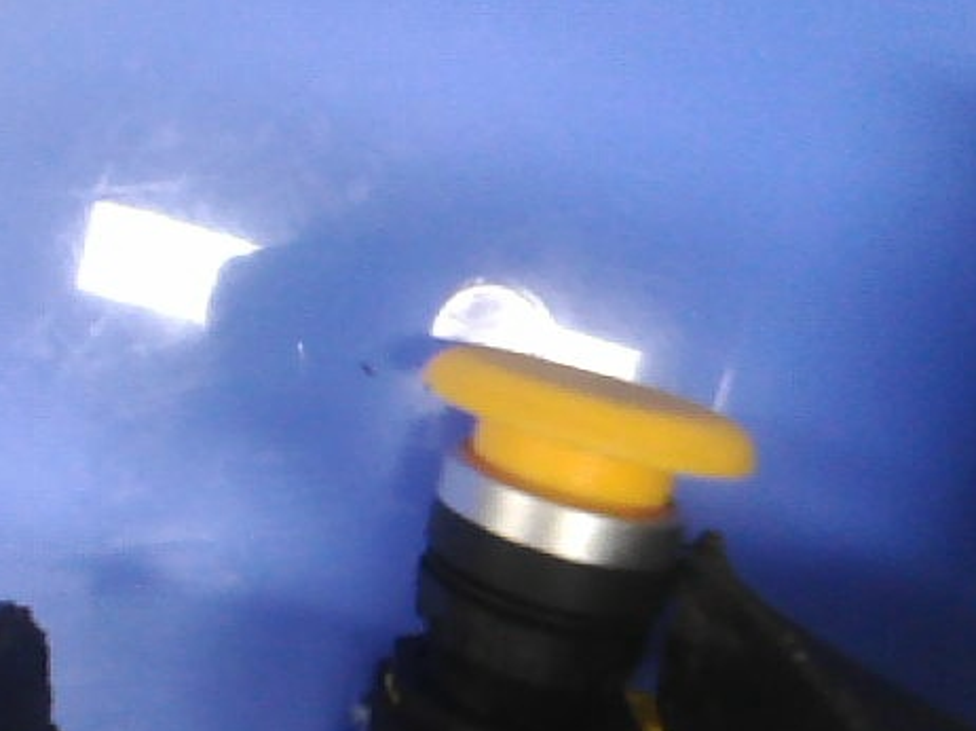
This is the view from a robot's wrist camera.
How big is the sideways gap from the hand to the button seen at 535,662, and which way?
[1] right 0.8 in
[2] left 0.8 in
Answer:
1
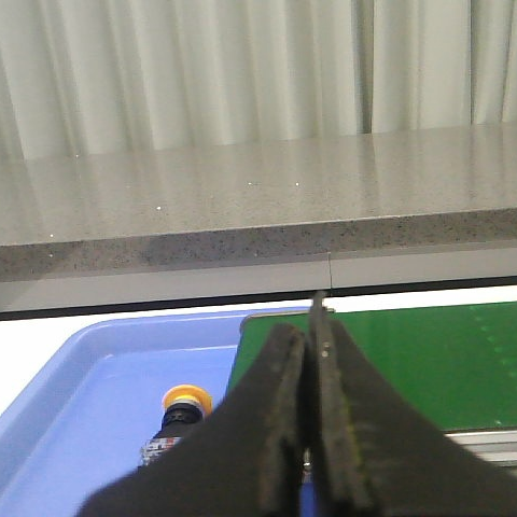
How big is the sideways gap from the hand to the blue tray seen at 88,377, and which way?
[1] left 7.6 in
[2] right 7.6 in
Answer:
1
